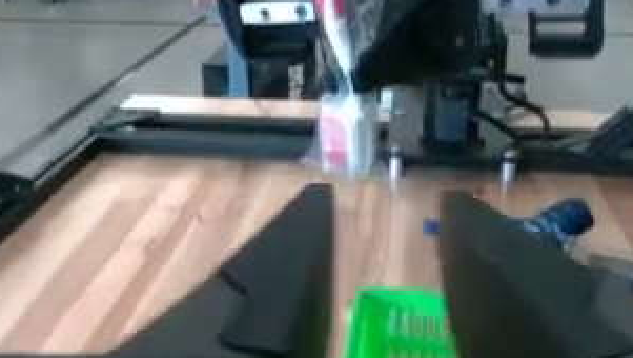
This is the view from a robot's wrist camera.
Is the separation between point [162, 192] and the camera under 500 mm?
no
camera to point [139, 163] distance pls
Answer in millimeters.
Point [139, 163] sits about 706 mm away.
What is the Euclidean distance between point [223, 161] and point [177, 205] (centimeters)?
roughly 10.0 cm
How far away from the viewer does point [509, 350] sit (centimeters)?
Point [509, 350] sits about 7.8 cm away.
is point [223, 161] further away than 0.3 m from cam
yes
